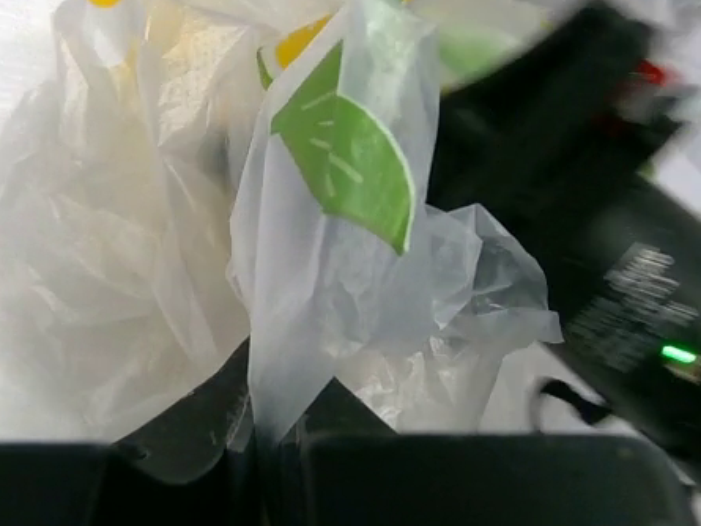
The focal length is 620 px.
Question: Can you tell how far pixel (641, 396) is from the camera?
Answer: 6.3 inches.

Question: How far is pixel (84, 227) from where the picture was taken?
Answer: Its depth is about 9.0 inches.

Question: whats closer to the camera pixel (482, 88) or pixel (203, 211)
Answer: Pixel (482, 88), it seems.

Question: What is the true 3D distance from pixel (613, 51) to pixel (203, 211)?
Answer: Around 6.2 inches.

